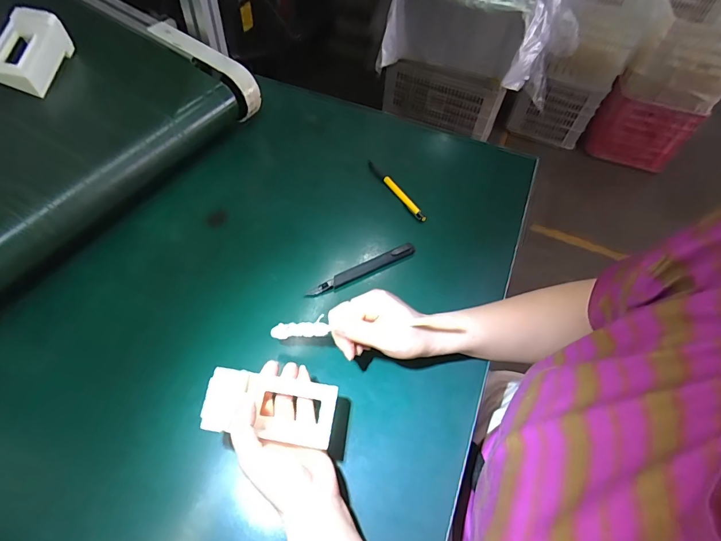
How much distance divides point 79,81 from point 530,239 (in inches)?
59.77

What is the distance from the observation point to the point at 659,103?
1.602m

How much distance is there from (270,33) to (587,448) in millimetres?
2019

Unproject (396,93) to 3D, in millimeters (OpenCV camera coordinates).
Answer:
(167, -824, 1838)

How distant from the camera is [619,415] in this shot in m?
0.235

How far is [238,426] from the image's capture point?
32.6 centimetres

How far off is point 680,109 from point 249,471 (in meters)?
2.037

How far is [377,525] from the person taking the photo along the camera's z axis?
35.0 centimetres

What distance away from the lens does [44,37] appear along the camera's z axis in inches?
19.90

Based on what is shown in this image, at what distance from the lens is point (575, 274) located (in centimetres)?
157.0

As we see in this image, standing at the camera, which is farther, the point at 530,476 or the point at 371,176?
the point at 371,176

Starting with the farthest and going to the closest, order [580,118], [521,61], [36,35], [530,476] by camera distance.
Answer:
1. [580,118]
2. [521,61]
3. [36,35]
4. [530,476]

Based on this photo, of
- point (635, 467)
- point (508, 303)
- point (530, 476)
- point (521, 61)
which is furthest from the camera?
point (521, 61)

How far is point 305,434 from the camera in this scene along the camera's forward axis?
371 mm

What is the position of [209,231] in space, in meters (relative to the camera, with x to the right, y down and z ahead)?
(-0.215, -0.055, 0.559)

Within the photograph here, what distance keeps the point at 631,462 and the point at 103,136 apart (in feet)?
1.989

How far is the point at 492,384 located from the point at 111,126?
626mm

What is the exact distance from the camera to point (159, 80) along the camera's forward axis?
21.87 inches

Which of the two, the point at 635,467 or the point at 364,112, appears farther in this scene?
the point at 364,112

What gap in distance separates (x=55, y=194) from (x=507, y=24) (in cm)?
152.5

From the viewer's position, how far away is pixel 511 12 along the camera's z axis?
1.377m

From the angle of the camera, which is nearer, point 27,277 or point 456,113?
point 27,277

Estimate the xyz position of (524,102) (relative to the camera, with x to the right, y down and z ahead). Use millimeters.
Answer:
(723, -741, 1738)
